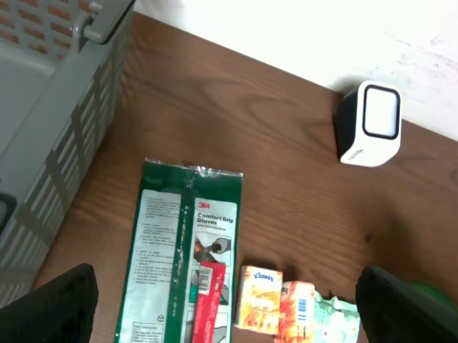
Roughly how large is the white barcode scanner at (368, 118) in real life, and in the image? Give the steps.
True size ≈ 14.1 cm
Edge pixels: (368, 81), (368, 166)
Size in the image = 166 − 81 = 85 px
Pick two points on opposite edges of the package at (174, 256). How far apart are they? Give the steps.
True size ≈ 13.1 cm
Edge pixels: (130, 250), (233, 264)
Size in the image = √((233 − 130)² + (264 − 250)²) = 104 px
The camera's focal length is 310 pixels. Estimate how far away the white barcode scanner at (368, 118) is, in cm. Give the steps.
Depth = focal length × true size ÷ size in the image = 310 × 14.1 ÷ 85 = 51.4 cm
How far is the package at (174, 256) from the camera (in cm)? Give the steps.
Depth = focal length × true size ÷ size in the image = 310 × 13.1 ÷ 104 = 39.0 cm
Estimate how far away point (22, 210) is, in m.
0.18
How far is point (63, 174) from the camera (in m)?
0.24
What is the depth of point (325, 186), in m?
0.51
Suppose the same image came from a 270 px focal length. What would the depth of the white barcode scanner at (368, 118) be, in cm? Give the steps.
Depth = focal length × true size ÷ size in the image = 270 × 14.1 ÷ 85 = 44.8 cm
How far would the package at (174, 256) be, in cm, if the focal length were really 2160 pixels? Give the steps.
Depth = focal length × true size ÷ size in the image = 2160 × 13.1 ÷ 104 = 272.1 cm
